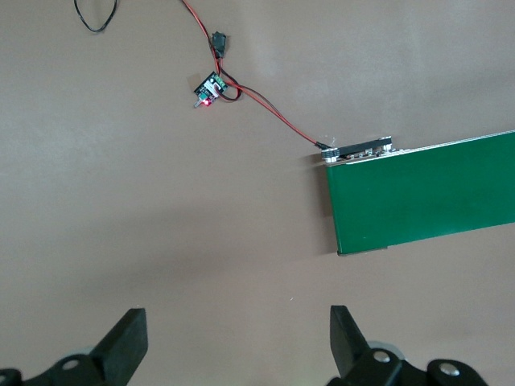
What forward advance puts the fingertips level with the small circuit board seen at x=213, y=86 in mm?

Close to 384 millimetres.

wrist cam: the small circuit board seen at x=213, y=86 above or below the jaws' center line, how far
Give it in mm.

Around 216 millimetres up, I think.

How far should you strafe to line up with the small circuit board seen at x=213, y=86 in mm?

Maybe 69 millimetres left.

